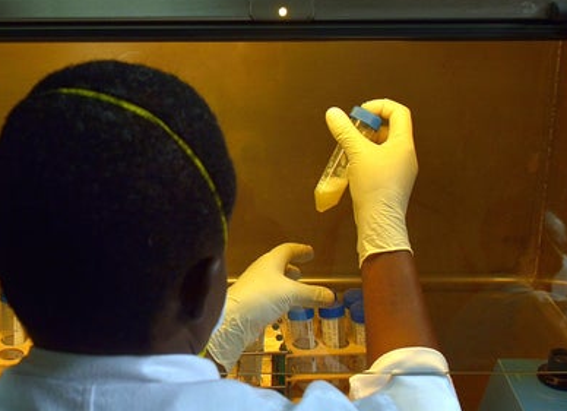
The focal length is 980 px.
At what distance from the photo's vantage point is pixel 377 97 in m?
1.57

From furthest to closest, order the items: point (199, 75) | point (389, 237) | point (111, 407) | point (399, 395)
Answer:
point (199, 75) → point (389, 237) → point (399, 395) → point (111, 407)

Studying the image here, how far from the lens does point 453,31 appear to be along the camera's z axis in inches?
49.2

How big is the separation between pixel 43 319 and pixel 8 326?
34.2 inches

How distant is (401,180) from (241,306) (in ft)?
0.93

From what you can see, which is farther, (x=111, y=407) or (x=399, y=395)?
(x=399, y=395)

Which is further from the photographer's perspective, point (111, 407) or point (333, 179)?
point (333, 179)

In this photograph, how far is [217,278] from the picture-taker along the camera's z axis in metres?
0.80

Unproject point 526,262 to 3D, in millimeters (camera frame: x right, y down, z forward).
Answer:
(436, 102, 1759)

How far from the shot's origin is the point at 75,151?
0.70 metres

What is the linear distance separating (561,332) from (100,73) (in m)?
1.16

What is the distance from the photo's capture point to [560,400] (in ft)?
4.99

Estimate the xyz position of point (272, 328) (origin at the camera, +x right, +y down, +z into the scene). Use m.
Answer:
(-0.02, 0.19, 1.50)

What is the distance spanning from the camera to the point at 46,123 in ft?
2.34

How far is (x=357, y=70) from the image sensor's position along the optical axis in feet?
5.12

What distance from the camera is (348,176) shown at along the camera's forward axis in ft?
4.67

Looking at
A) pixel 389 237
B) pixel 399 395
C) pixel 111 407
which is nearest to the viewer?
pixel 111 407

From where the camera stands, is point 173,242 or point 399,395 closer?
point 173,242

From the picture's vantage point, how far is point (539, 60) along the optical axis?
169 cm

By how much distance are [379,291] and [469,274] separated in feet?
1.69

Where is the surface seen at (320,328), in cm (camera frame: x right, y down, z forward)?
(6, 19, 150)

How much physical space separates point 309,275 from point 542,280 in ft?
1.45

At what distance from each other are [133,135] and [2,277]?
16 centimetres
